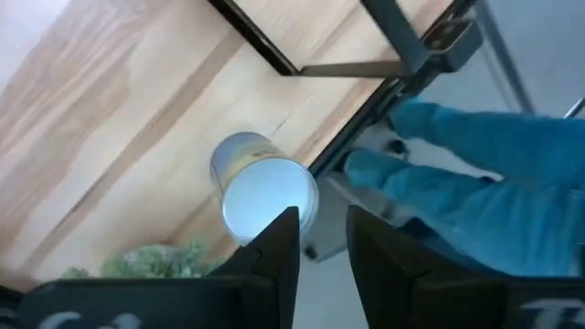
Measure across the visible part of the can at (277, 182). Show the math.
Physical span ≈ 6.3 cm
Endpoints: (220, 191), (312, 178)
Apparent span = √((312 - 220)² + (191 - 178)²) = 93 px
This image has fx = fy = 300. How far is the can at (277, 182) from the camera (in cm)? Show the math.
Depth = focal length · physical span / apparent span = 300 · 6.3 / 93 = 20.3 cm
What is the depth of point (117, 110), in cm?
24.1
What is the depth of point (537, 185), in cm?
61.2
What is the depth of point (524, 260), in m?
0.579
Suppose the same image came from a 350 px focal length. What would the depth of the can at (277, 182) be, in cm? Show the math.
Depth = focal length · physical span / apparent span = 350 · 6.3 / 93 = 23.7 cm
